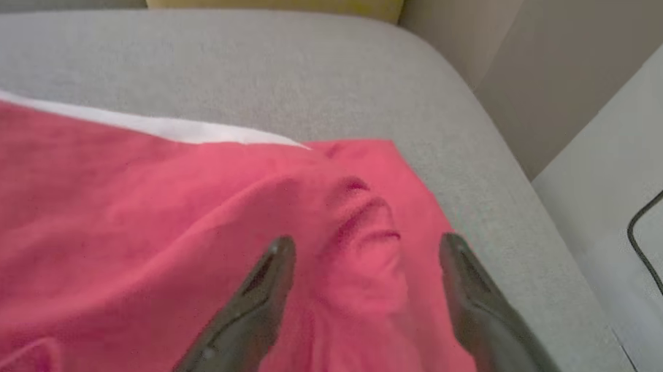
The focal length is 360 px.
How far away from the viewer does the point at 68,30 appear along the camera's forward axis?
0.937 feet

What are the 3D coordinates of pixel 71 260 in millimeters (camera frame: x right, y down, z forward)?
(-101, 29, 144)

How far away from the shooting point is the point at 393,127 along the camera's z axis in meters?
0.264

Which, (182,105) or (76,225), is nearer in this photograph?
(76,225)

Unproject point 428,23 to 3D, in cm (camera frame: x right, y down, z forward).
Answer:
(12.0, -19.9, 44.9)

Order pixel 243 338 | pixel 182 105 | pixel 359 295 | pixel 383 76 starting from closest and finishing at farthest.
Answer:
pixel 243 338 → pixel 359 295 → pixel 182 105 → pixel 383 76

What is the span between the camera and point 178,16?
322mm

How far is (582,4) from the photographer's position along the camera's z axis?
1.021 ft

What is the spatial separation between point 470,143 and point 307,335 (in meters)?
0.197

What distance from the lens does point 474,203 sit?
225mm

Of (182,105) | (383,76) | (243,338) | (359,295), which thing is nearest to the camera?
(243,338)

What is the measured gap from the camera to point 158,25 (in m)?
0.305

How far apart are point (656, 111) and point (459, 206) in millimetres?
325

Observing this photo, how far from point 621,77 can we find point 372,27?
0.288 m

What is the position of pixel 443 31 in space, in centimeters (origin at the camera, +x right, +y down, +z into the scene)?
(13.1, -18.1, 42.5)

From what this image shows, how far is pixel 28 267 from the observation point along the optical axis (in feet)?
0.458

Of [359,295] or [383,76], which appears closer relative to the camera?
[359,295]

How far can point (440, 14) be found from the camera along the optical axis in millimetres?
426

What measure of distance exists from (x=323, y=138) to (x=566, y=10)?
10.25 inches

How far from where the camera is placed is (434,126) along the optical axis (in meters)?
0.275

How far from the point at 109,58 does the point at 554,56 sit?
389mm

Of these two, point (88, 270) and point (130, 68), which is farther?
point (130, 68)

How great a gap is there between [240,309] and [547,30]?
377 millimetres
